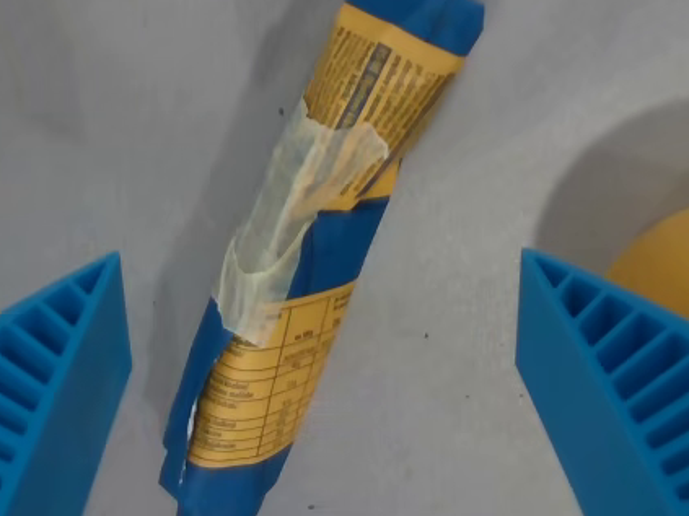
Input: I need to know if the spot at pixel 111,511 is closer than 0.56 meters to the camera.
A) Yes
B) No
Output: A
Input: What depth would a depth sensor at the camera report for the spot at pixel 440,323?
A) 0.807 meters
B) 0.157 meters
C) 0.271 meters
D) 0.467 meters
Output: C
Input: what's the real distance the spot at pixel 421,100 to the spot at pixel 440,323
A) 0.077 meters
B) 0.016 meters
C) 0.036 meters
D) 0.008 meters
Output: A
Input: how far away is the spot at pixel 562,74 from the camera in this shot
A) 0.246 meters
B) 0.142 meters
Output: A
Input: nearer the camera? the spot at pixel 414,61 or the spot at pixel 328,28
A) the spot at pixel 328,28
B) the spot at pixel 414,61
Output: B
